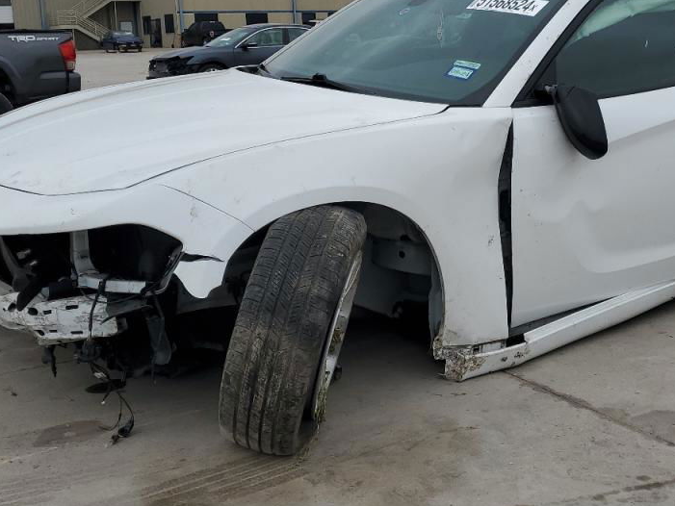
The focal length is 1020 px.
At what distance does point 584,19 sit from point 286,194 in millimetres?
1484

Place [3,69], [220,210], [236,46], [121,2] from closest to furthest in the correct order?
[220,210] < [3,69] < [236,46] < [121,2]

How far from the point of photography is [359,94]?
3785mm

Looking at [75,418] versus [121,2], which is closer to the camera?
[75,418]

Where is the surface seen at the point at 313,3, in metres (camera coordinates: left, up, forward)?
(1.50, 15.72, 64.13)

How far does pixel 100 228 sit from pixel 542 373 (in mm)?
1718

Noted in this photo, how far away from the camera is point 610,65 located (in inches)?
155

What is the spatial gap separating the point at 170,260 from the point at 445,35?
153 centimetres

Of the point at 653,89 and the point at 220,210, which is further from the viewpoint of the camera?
the point at 653,89

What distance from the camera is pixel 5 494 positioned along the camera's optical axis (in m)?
3.15

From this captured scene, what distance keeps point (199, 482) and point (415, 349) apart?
1.30 m

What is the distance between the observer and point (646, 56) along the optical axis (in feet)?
13.3

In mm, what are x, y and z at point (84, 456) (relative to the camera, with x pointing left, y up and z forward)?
(799, -645, 3382)

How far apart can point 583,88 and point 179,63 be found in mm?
17787

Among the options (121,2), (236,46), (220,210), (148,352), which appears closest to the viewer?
(220,210)

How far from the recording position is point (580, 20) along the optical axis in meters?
3.83

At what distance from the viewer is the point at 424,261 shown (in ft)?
12.0

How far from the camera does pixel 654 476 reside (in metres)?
3.04

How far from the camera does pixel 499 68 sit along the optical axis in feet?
12.2

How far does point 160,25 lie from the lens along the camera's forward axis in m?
62.9

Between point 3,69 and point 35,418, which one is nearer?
point 35,418

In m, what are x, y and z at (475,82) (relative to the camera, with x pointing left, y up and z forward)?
(-0.50, 0.63, 3.69)

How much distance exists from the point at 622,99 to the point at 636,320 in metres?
1.06
